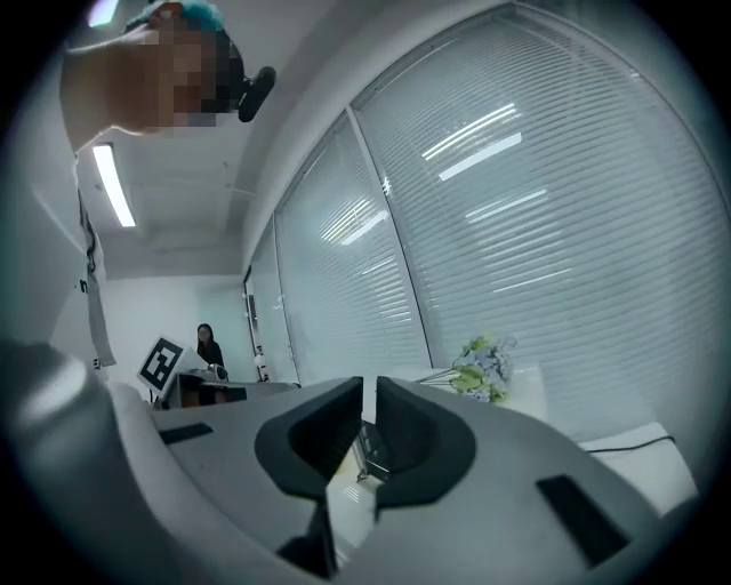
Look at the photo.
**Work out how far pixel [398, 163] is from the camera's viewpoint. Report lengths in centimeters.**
Approx. 52.9 cm

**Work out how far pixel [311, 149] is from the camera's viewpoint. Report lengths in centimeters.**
Approx. 93.2 cm

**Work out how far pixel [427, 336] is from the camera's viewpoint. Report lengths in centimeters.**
Approx. 50.1 cm

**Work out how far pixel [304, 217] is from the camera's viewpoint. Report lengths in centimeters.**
Approx. 102.1 cm

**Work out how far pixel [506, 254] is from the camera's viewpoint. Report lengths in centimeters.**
Approx. 34.4 cm

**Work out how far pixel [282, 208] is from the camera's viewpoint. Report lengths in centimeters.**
Approx. 132.1 cm

